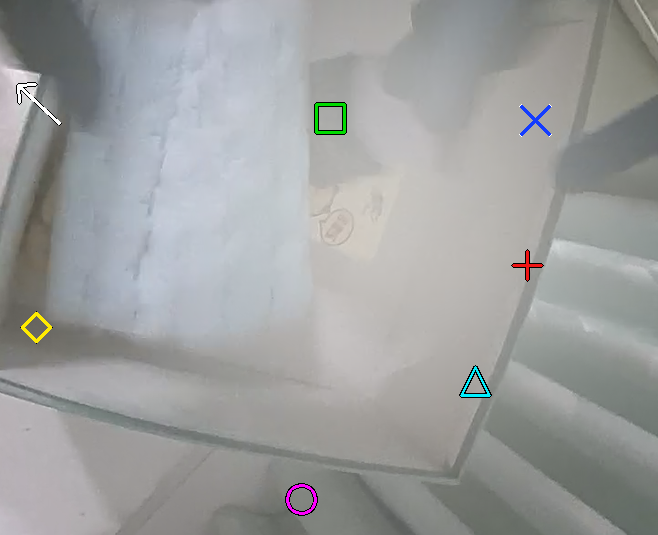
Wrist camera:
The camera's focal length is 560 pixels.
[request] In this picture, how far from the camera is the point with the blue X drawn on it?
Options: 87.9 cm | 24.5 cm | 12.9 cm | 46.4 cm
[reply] 24.5 cm
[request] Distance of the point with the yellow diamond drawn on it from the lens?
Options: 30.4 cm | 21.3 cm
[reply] 21.3 cm
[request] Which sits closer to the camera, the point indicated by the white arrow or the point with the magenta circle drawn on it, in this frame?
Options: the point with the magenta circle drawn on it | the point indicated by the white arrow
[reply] the point indicated by the white arrow
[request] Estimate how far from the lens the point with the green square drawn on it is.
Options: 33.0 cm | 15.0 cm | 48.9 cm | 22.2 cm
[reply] 22.2 cm
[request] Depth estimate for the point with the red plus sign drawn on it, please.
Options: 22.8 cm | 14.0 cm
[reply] 22.8 cm
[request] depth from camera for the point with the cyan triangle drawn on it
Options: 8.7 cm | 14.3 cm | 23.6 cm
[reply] 23.6 cm
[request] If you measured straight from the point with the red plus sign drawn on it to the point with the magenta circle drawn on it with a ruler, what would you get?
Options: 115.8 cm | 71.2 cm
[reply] 71.2 cm
